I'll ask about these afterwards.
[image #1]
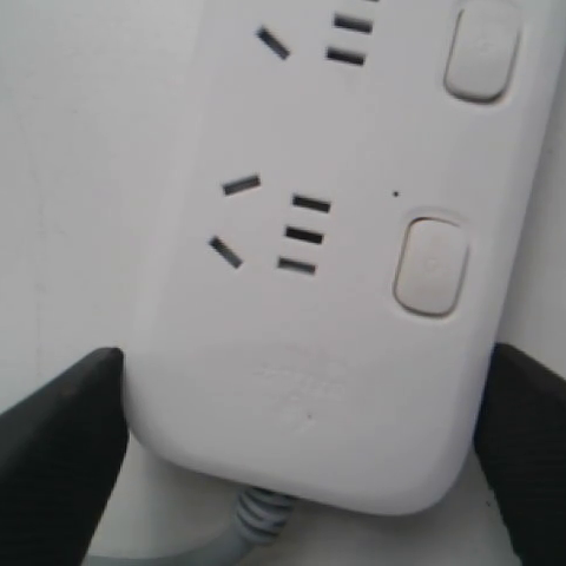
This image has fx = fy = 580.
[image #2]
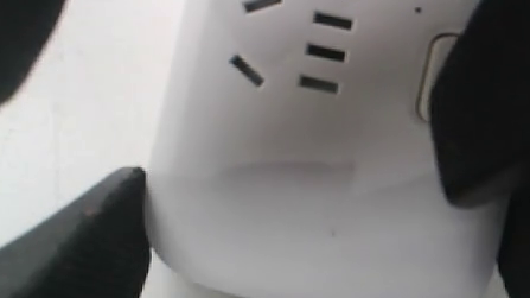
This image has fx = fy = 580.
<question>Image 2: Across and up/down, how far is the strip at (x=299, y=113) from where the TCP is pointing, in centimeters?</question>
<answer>Adjust 0.6 centimetres left and 2.8 centimetres up.</answer>
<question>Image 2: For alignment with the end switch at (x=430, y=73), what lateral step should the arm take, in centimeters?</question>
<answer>Roughly 1.9 centimetres right for the end switch at (x=430, y=73).</answer>
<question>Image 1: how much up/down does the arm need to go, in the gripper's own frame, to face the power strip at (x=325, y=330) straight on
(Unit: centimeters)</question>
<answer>Target offset 2.1 centimetres up.</answer>
